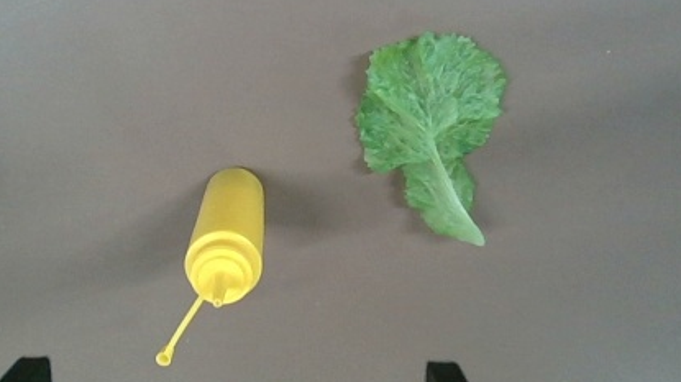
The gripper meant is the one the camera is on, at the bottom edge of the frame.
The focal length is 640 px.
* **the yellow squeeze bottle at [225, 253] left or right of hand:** left
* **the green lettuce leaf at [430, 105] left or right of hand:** right
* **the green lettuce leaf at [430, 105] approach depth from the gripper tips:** 12.9 inches
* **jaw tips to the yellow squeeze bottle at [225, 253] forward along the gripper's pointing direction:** 8.5 inches
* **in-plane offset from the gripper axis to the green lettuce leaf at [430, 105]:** right 4.9 inches, up 2.1 inches
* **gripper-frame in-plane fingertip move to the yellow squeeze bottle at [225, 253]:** left 0.9 inches, down 1.2 inches
